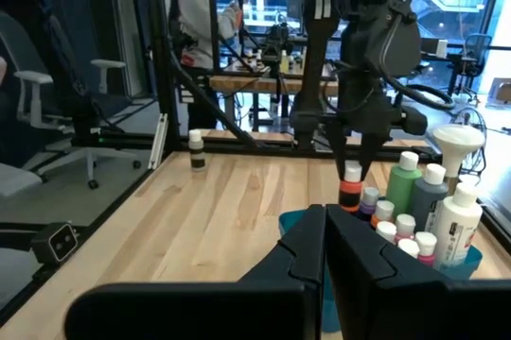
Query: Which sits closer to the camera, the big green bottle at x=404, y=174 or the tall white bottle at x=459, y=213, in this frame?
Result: tall white bottle
